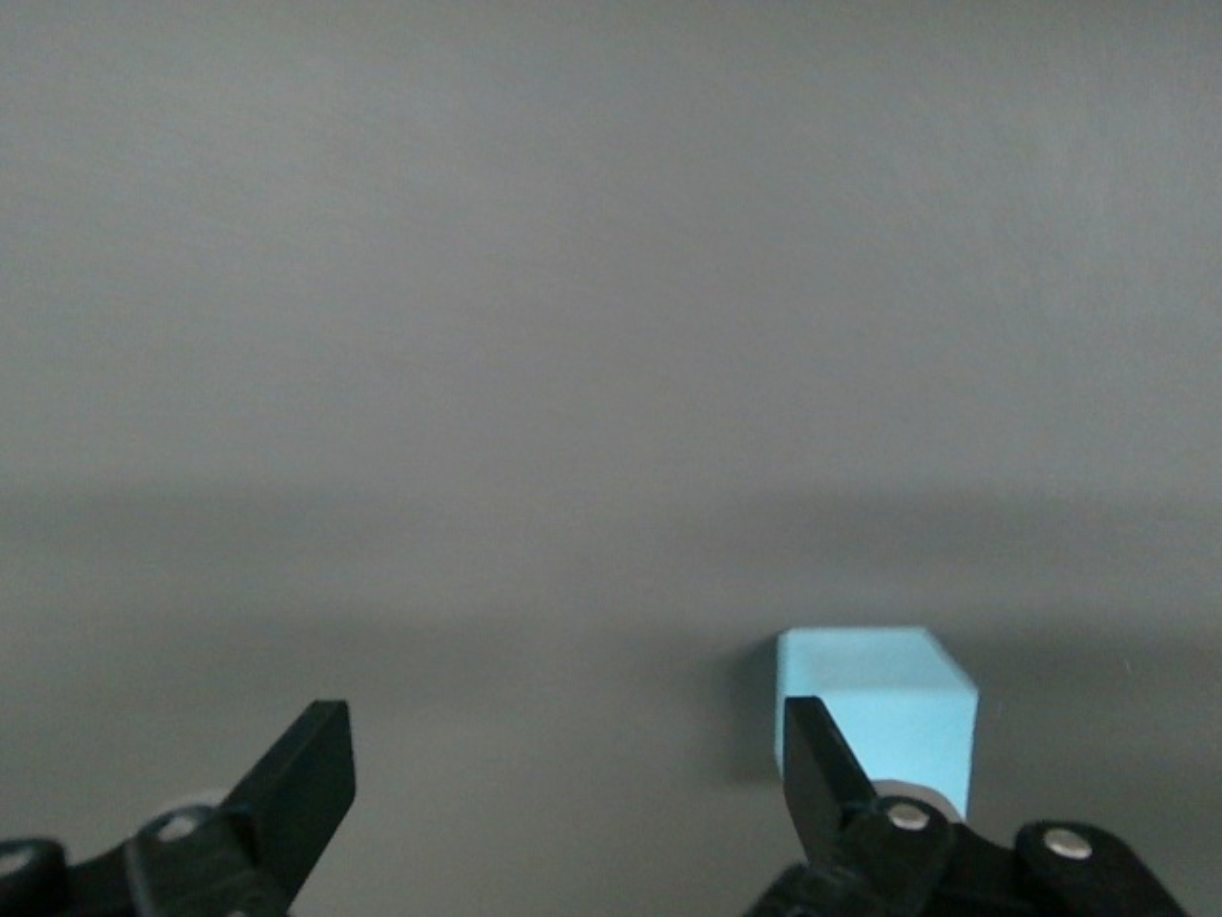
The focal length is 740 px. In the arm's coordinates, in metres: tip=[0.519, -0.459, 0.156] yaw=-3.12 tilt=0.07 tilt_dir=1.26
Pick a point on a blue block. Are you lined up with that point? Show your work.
Blue block: pixel (898, 696)
Spot straight below the gripper: (602, 548)
Offset right in the picture ≈ 0.108 m
Offset up in the picture ≈ -0.037 m
Picture right, in the arm's axes = (cos(yaw), sin(yaw)) = (cos(-3.12), sin(-3.12)) = (-1.000, -0.022)
Picture up, in the arm's axes = (-sin(yaw), cos(yaw)) = (0.022, -1.000)
Move = offset right × picture right + offset up × picture up = 0.108 × (-1.000, -0.022) + (-0.037) × (0.022, -1.000) = (-0.109, 0.035) m
Target = tip + move = (0.519, -0.459) + (-0.109, 0.035) = (0.410, -0.424) m
Length of the move = √((-0.109)² + 0.035²) = 0.114 m
Lined up (within 0.02 m)? 0.114 ≥ 0.02, so no
